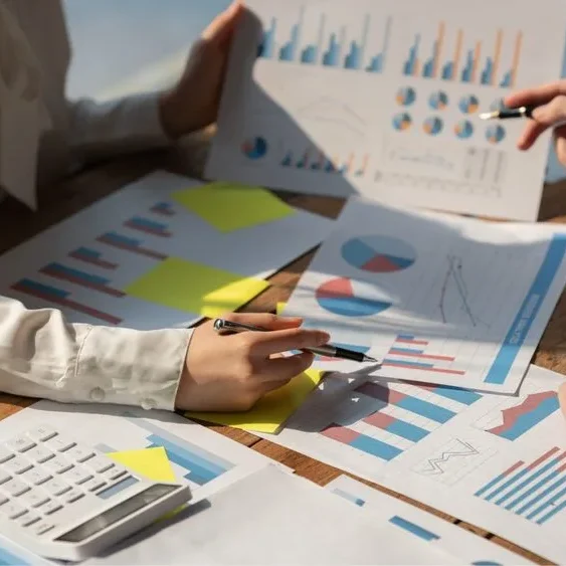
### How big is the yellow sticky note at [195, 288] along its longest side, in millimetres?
121 mm or so.

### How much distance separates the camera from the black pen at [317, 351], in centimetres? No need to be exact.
Close to 127 cm.

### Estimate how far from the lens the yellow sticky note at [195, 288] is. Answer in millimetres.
The yellow sticky note at [195, 288] sits about 1427 mm away.

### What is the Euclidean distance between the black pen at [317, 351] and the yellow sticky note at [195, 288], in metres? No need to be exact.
Just about 0.19 m.

